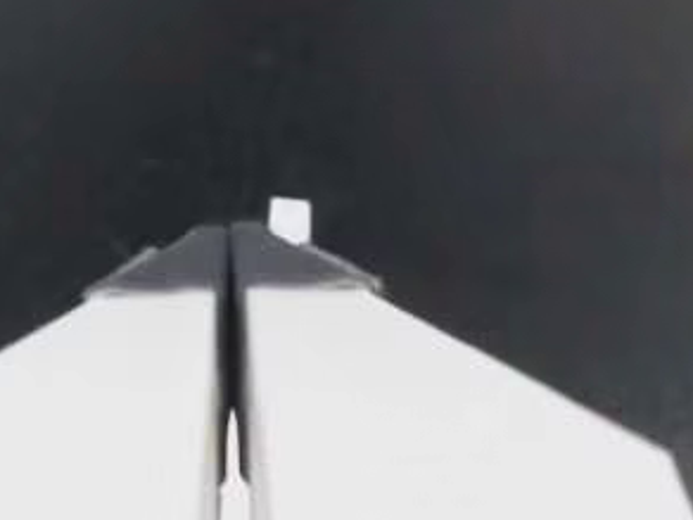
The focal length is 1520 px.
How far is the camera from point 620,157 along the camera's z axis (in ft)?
1.22

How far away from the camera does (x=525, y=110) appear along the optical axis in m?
0.37

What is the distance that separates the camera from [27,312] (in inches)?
13.28

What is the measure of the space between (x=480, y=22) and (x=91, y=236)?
0.372 feet

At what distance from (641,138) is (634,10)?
0.04m

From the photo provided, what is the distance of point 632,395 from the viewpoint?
0.35 meters

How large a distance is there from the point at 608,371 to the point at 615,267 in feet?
0.09

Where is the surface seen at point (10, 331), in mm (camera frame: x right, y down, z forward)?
(-75, 16, 335)

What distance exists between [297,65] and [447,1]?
0.143 ft

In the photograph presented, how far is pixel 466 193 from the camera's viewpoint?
1.189 feet

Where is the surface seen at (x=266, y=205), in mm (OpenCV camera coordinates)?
(-19, -13, 355)

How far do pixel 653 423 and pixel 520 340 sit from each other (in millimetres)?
34

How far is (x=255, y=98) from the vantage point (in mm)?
367

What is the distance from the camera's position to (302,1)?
1.248 feet

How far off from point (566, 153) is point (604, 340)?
0.159 ft

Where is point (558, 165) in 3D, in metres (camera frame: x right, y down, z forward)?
(0.051, -0.023, 0.368)

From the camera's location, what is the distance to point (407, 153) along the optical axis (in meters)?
0.36

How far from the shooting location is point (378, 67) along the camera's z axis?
0.38 metres
